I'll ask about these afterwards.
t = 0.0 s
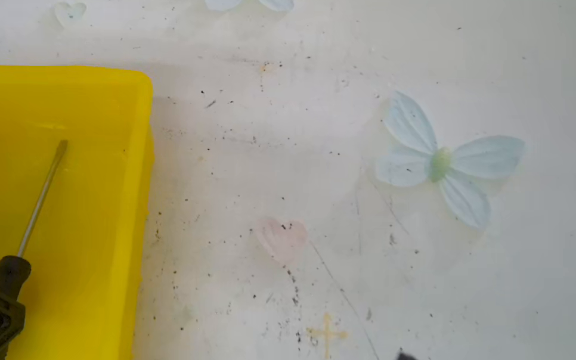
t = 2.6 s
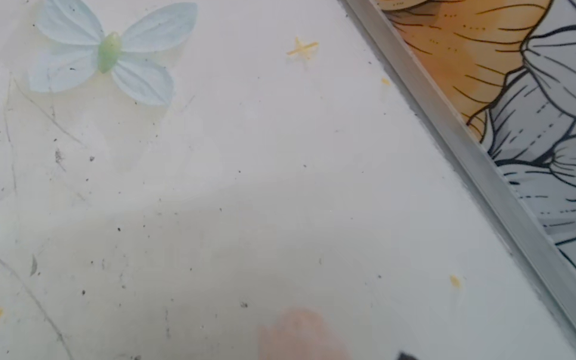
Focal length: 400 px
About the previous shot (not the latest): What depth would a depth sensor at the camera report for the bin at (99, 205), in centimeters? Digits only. 28.8
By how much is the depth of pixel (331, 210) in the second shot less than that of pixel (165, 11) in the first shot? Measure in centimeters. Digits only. 15.7
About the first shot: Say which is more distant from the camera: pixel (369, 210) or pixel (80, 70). pixel (369, 210)
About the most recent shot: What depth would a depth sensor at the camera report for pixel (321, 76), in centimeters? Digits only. 25.3
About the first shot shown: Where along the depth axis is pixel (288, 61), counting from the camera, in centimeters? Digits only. 36.6
